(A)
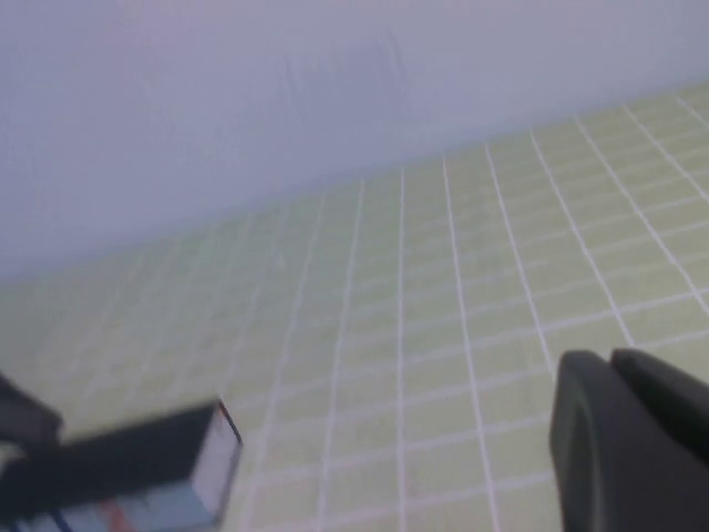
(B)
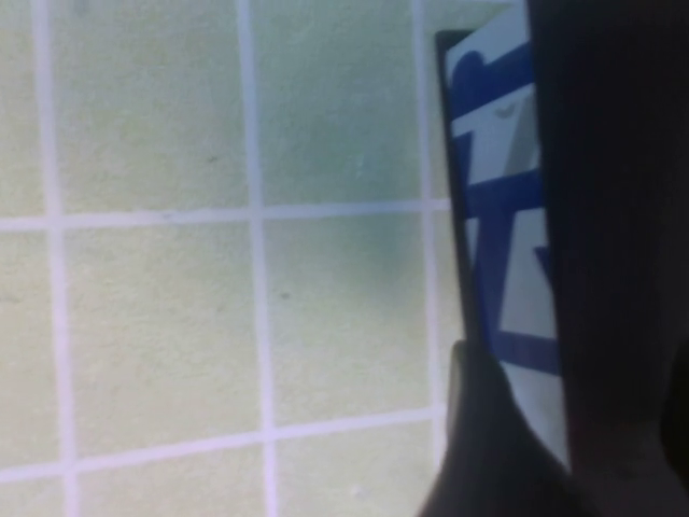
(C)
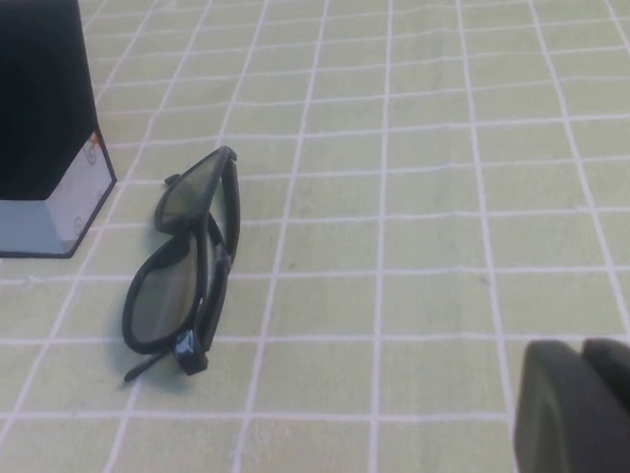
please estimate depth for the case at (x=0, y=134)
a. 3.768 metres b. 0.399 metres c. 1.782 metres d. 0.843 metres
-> b. 0.399 metres
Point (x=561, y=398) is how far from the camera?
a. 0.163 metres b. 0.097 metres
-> b. 0.097 metres
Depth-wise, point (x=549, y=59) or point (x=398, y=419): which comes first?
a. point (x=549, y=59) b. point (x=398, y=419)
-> b. point (x=398, y=419)
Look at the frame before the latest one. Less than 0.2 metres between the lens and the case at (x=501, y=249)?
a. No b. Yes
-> b. Yes
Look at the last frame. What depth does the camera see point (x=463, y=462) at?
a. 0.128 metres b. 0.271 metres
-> b. 0.271 metres
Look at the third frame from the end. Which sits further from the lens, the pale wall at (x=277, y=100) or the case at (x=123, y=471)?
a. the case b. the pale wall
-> b. the pale wall
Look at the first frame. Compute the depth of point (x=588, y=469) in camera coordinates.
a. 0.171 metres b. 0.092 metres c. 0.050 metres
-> b. 0.092 metres
